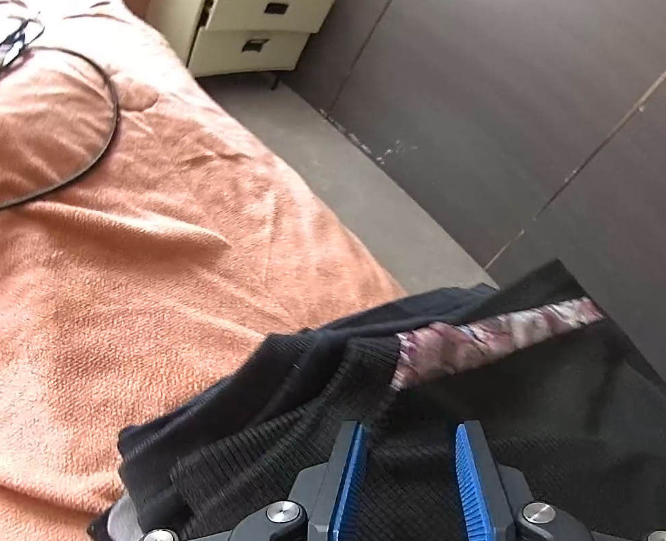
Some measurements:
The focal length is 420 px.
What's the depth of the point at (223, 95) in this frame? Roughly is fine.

Estimated at 114 centimetres.

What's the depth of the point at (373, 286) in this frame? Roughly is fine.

Estimated at 28 centimetres.

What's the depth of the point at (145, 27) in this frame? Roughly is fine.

Estimated at 46 centimetres.

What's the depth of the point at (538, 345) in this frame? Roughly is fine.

Estimated at 20 centimetres.

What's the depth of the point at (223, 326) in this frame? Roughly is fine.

Estimated at 23 centimetres.

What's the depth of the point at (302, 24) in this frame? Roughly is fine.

Estimated at 113 centimetres.

